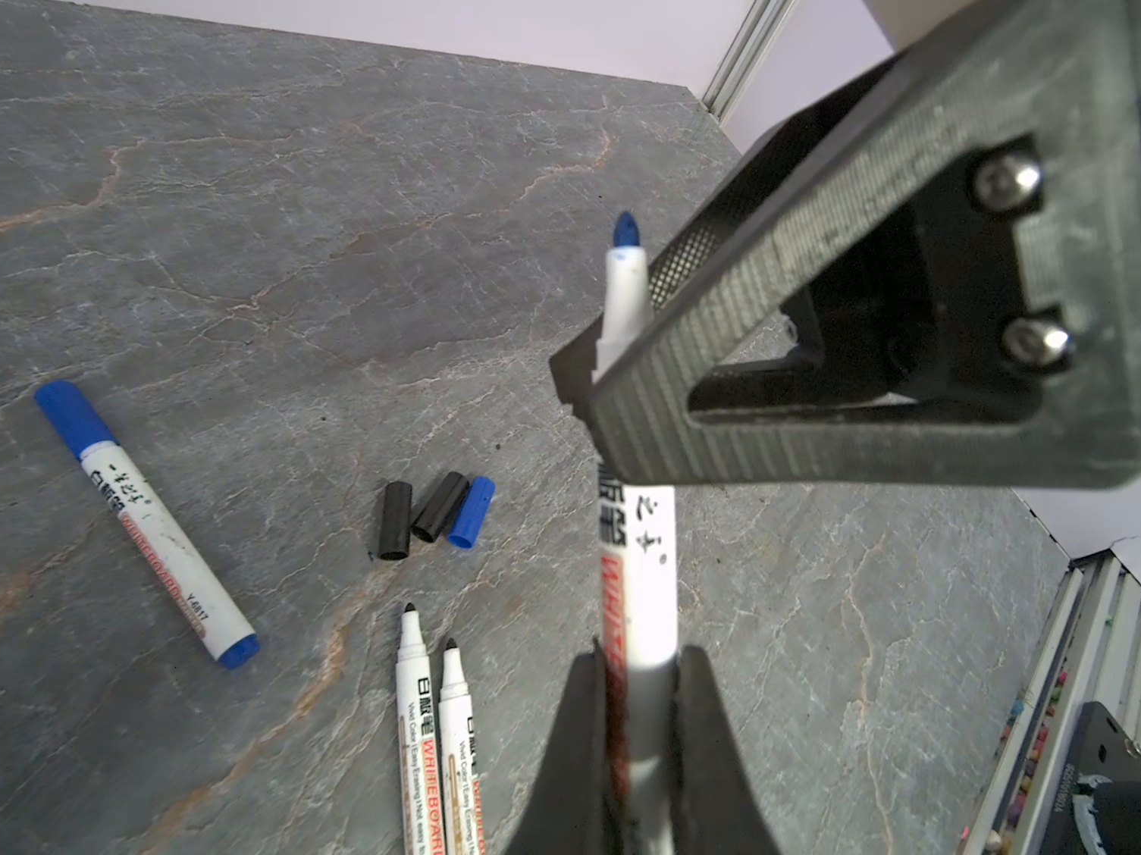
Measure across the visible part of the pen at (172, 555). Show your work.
True size ≈ 14.1 cm
Endpoints: (52, 382), (245, 661)
Apparent size = √((245 − 52)² + (661 − 382)²) = 339 px
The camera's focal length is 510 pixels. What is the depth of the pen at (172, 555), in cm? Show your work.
Depth = focal length × true size / apparent size = 510 × 14.1 / 339 = 21.2 cm
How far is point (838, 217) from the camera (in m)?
0.068
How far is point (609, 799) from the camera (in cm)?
8.2
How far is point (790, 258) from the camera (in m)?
0.070
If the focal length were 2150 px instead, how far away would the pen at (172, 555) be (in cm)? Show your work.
Depth = focal length × true size / apparent size = 2150 × 14.1 / 339 = 89.4 cm
